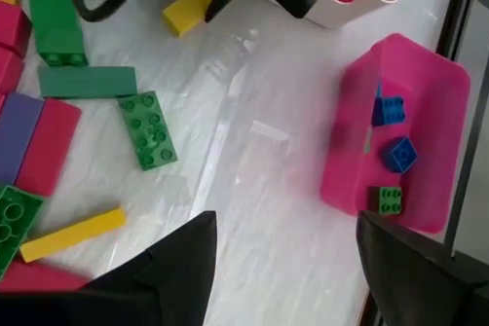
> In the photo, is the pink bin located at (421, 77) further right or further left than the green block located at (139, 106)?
right
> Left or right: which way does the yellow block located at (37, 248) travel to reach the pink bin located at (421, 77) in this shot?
right
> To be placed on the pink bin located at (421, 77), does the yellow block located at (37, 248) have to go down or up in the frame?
up
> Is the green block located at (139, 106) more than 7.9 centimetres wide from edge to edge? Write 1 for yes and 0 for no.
0
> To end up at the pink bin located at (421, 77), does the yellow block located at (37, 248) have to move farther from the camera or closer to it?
farther
